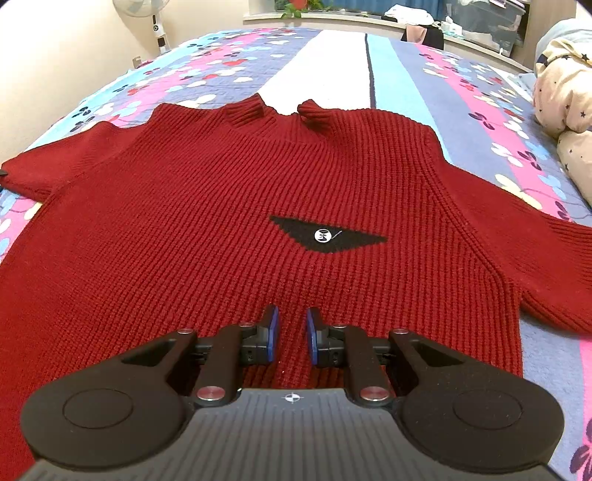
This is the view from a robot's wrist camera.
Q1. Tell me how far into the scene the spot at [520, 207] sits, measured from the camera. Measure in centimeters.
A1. 23.0

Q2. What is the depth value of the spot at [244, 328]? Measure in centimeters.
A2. 9.6

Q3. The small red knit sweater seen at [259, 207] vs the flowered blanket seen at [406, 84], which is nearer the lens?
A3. small red knit sweater

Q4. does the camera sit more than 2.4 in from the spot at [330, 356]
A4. yep

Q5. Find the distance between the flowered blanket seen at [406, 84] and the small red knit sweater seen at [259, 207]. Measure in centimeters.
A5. 51.2

